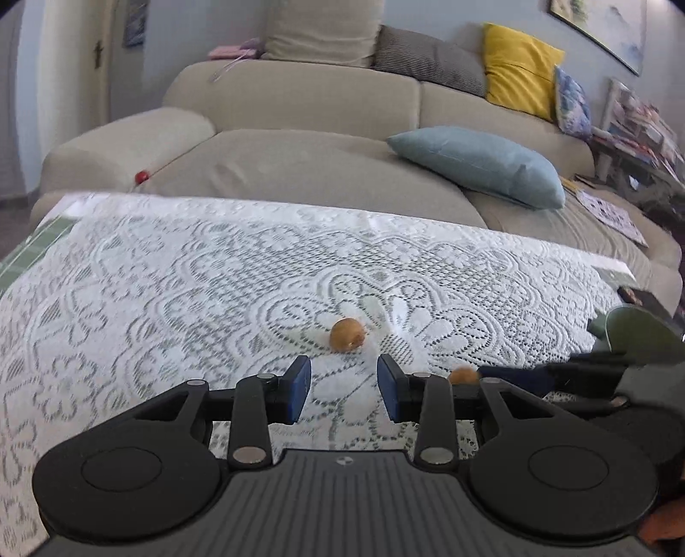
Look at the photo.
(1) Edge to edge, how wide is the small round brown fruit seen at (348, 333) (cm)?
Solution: Looks like 2.7 cm.
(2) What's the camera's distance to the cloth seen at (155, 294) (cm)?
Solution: The depth is 26.8 cm.
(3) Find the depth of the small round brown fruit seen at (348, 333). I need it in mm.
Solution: Maybe 241 mm.
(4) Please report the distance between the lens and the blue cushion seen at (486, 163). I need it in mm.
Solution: Estimated at 642 mm.
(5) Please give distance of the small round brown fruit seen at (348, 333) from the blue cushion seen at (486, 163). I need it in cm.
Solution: Around 60.3 cm, point to point.
